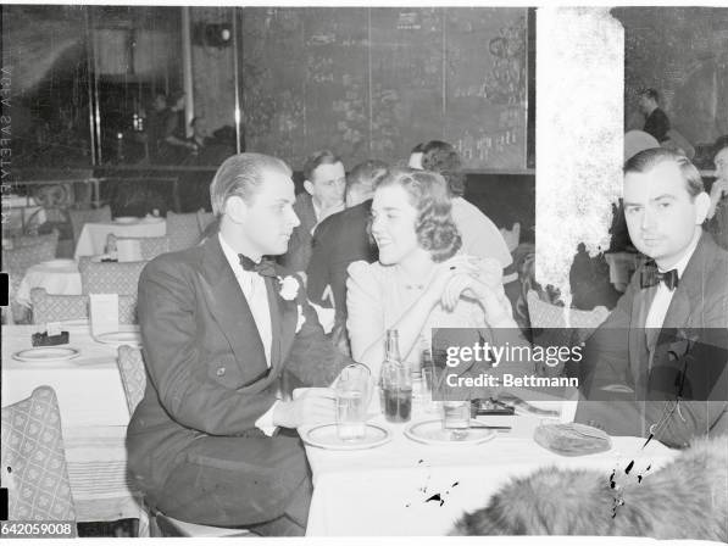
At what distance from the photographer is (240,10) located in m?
2.99

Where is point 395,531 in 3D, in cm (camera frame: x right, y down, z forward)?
(9, 73, 246)

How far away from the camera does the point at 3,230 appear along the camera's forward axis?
2.97 meters

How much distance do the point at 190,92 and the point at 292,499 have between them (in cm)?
144

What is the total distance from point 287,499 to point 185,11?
1.69m

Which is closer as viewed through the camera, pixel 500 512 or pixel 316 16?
pixel 500 512

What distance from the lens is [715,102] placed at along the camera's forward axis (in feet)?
9.92

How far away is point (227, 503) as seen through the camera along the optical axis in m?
2.80

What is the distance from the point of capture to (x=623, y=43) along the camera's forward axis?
119 inches

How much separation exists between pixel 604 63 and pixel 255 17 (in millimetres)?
1218

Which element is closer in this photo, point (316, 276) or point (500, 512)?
point (500, 512)

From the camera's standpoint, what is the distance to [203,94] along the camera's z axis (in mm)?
3079

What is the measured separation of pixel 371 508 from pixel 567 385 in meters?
1.04

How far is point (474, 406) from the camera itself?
8.60ft

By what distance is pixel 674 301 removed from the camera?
3.04 metres

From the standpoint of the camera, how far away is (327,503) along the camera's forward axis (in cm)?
225

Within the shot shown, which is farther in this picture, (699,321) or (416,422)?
(699,321)

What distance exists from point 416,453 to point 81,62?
1756 mm

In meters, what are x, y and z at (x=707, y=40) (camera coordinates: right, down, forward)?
(1.19, -0.80, 3.01)

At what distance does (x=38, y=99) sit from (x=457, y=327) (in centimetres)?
163

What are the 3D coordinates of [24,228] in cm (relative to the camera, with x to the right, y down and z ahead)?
(-118, -15, 303)
